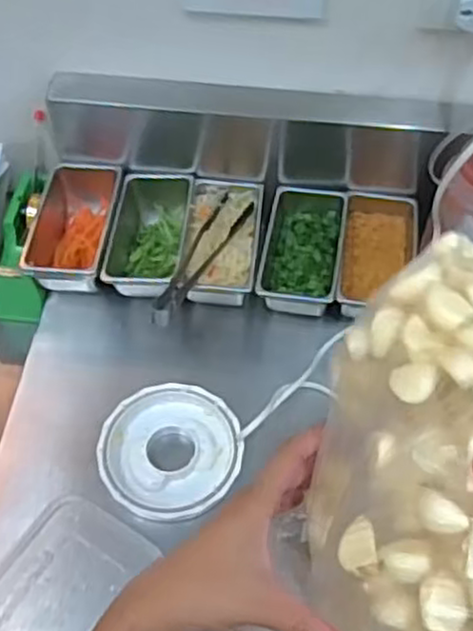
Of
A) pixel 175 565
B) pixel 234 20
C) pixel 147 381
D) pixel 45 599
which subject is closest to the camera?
pixel 175 565

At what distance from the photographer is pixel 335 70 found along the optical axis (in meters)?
0.672

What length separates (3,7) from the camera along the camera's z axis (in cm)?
66.0

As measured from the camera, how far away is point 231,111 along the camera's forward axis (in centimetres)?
76.2

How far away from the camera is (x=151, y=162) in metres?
0.762

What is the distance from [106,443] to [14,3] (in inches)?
15.84

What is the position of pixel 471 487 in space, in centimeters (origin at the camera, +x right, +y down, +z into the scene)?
(9.9, 7.3, 30.1)

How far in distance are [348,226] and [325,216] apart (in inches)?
1.09

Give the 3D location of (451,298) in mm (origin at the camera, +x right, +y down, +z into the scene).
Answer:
(99, -8, 332)

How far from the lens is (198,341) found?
2.385ft

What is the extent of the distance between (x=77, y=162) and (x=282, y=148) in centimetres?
21.5

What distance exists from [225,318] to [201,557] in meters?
0.363

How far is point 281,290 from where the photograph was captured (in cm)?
70.8

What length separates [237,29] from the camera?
652 mm

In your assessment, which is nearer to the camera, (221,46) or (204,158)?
(221,46)

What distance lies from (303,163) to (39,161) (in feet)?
0.911

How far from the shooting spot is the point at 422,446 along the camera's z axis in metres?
0.314

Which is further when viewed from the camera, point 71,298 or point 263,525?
point 71,298

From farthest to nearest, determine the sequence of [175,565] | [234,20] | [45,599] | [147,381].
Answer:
1. [147,381]
2. [234,20]
3. [45,599]
4. [175,565]

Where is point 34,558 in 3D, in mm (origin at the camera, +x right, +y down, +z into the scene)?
(-166, 200, 590)

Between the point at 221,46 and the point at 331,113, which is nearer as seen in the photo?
the point at 221,46

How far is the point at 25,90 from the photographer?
29.08 inches

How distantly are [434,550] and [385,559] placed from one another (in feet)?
0.068
